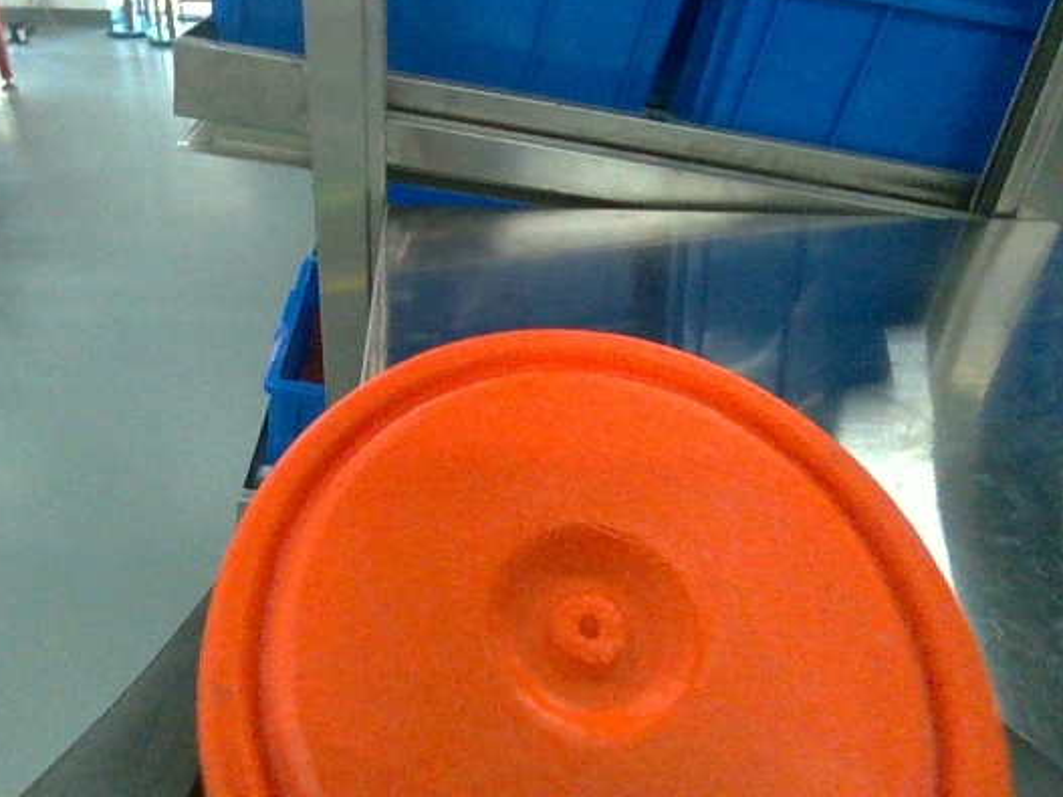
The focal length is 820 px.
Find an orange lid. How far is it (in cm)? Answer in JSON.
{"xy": [561, 563], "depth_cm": 7.1}
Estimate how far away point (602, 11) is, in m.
0.79
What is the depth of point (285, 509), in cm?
7.0
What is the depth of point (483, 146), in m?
0.73
